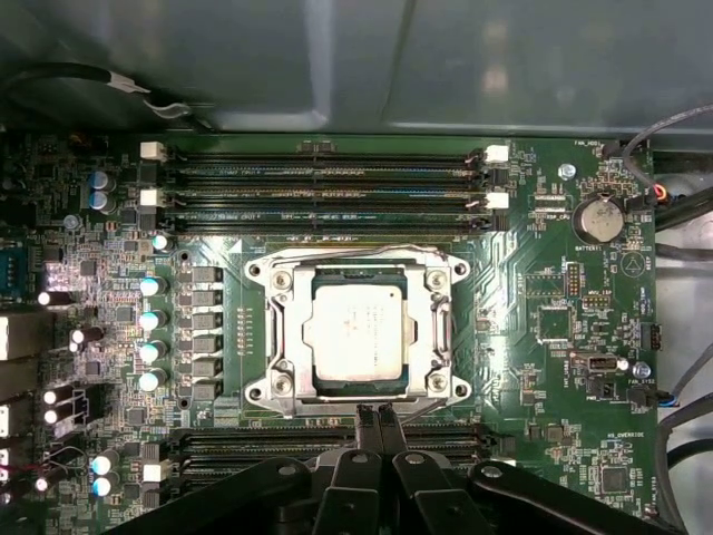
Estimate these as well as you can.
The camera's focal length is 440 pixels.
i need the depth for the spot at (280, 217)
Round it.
Maybe 21cm.

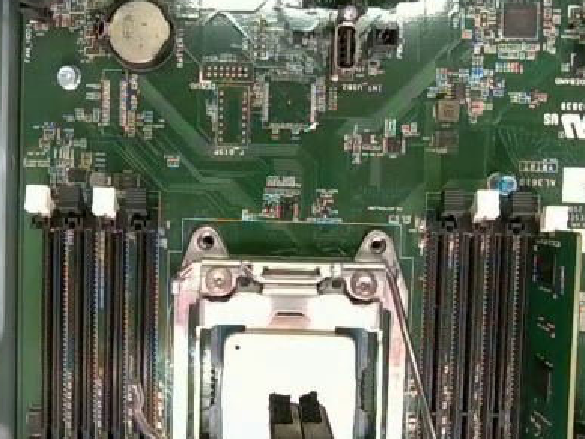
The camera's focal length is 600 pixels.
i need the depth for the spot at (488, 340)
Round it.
Maybe 20cm.

